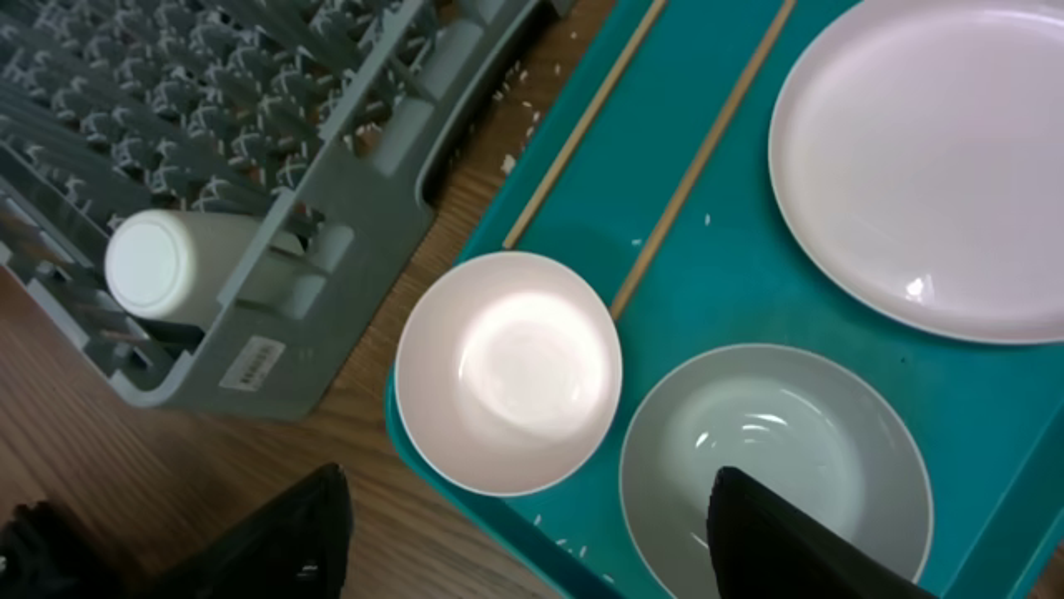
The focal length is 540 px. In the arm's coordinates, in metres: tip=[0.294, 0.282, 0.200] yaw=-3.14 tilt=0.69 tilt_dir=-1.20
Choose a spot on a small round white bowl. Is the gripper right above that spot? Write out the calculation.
Small round white bowl: at (507, 360)
Spot straight below the gripper: (629, 444)
Offset right in the image: about -0.069 m
Offset up in the image: about 0.041 m
Image right, in the arm's axes = (cos(yaw), sin(yaw)) = (cos(-3.14), sin(-3.14)) = (-1.000, -0.002)
Image up, in the arm's axes = (-sin(yaw), cos(yaw)) = (0.002, -1.000)
Move = offset right * image right + offset up * image up = -0.069 * (-1.000, -0.002) + 0.041 * (0.002, -1.000) = (0.069, -0.041) m
New position = tip + move = (0.294, 0.282) + (0.069, -0.041) = (0.363, 0.241) m
Length of the move = sqrt(0.069^2 + (-0.041)^2) = 0.080 m
Lined up (within 0.02 m)? 0.080 >= 0.02, so no
